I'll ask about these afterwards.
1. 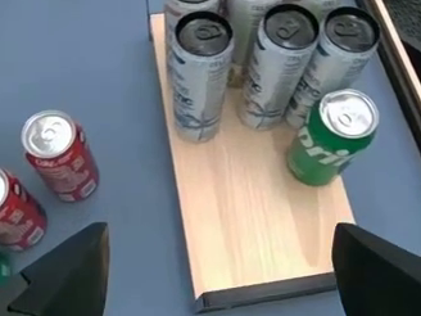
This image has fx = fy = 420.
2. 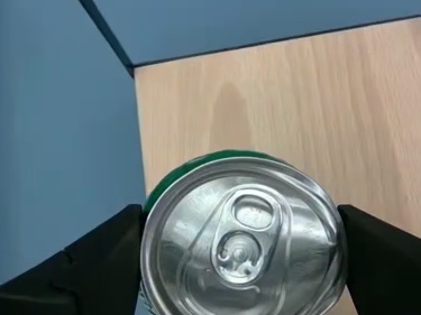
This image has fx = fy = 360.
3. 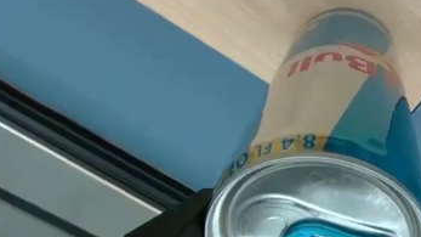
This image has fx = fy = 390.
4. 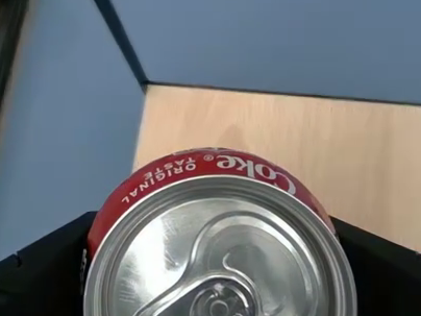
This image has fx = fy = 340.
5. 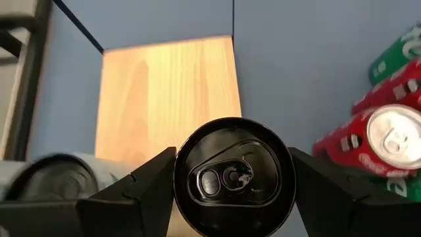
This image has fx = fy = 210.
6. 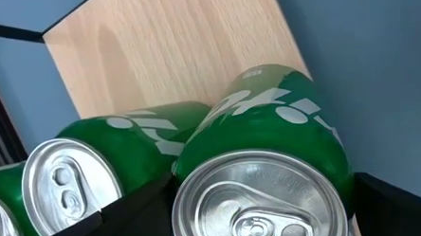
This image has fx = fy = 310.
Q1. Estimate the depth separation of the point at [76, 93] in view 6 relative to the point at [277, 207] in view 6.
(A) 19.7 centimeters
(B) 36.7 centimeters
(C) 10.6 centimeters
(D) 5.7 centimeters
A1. A

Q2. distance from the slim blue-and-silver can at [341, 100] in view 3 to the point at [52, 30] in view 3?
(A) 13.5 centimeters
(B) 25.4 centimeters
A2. B

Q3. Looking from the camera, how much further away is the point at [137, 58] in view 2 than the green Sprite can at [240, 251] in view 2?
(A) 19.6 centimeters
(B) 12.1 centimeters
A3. A

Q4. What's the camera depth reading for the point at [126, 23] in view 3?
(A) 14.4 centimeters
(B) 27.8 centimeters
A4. B

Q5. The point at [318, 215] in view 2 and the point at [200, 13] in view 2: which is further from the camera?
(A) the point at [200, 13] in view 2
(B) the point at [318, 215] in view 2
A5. A

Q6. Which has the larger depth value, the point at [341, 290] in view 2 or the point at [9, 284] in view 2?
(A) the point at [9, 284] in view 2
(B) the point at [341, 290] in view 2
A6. B

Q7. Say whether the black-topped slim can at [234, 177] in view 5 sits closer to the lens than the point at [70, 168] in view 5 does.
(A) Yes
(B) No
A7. A

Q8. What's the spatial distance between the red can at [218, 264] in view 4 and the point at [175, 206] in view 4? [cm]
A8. 1.6 centimeters

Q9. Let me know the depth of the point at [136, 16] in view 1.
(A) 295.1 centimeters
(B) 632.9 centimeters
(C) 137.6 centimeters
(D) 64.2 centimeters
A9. D

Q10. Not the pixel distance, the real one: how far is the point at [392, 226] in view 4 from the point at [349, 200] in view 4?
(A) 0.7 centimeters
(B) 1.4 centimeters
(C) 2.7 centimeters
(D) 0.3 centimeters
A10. C

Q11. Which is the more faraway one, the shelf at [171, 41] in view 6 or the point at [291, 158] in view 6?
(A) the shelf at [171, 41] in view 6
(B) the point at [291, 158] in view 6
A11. A

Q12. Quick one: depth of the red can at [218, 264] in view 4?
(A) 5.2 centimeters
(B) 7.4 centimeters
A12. B

